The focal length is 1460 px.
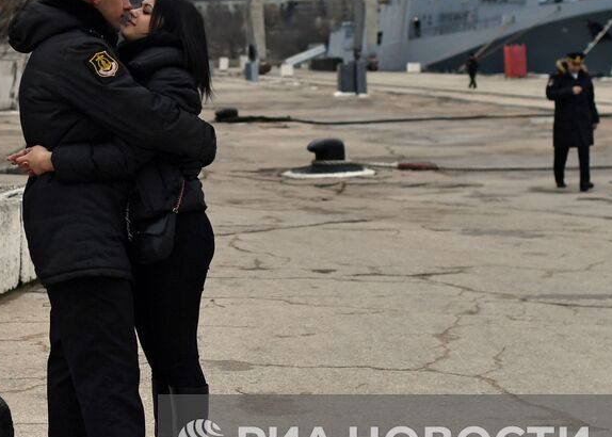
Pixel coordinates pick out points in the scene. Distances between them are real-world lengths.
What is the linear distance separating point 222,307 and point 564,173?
942 centimetres

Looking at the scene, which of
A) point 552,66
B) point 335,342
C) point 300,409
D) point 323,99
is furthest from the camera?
point 552,66

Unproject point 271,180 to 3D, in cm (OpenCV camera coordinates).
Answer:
(-41, -44, 1716)

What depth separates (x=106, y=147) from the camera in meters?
4.06

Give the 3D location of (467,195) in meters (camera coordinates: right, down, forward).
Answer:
(1.70, -0.25, 15.75)

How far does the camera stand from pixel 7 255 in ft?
28.1

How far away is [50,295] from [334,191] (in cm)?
1191

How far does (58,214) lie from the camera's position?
4085mm

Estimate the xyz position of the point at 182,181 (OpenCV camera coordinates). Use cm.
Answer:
(-35, -10, 414)

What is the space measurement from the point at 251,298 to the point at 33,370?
2300 mm

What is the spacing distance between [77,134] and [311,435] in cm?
180

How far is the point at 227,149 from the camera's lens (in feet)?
72.3

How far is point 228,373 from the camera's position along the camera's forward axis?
6486mm

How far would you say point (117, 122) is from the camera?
401 cm

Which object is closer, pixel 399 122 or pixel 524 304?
pixel 524 304

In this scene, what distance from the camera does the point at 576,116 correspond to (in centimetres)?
1559

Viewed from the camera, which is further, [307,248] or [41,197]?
[307,248]

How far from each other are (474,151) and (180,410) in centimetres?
1800

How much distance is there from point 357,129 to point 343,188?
1138 centimetres

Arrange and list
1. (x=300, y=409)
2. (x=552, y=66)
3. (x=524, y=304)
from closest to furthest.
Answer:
(x=300, y=409) → (x=524, y=304) → (x=552, y=66)

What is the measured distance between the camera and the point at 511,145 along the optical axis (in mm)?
23221

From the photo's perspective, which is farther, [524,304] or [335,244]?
[335,244]

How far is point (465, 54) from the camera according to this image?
76220 mm
